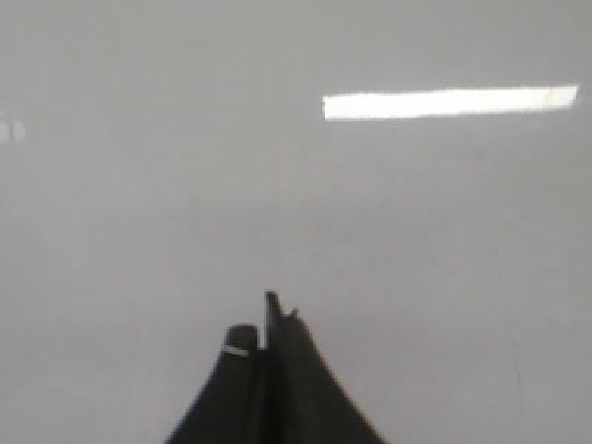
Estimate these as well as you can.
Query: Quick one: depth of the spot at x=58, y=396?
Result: about 43.1 cm
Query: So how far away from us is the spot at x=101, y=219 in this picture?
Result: about 41.7 cm
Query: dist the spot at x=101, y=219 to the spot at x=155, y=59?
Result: about 9.7 cm
